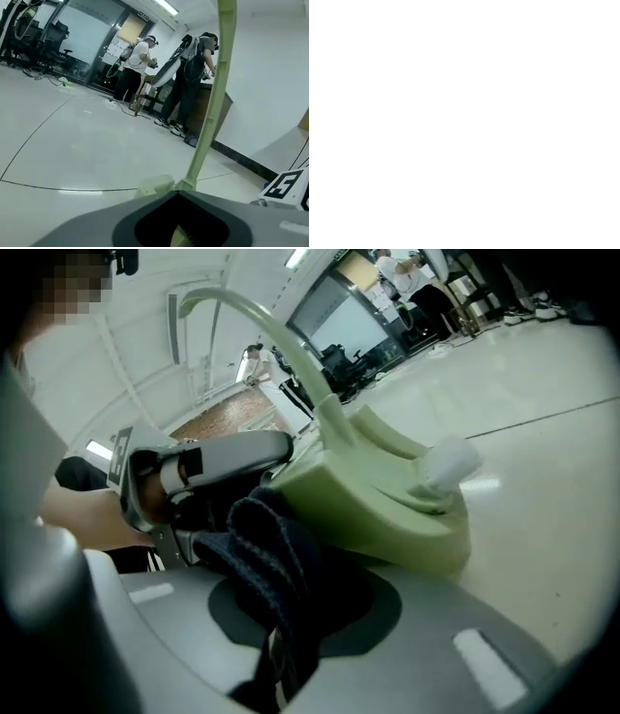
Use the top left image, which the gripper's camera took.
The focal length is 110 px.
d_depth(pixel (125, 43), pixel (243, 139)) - 5.8 ft.
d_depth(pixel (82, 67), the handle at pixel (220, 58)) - 8.5 ft.
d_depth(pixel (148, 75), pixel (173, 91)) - 5.0 ft.
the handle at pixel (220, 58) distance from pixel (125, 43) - 12.1 ft.
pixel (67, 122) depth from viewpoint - 1.5 ft.
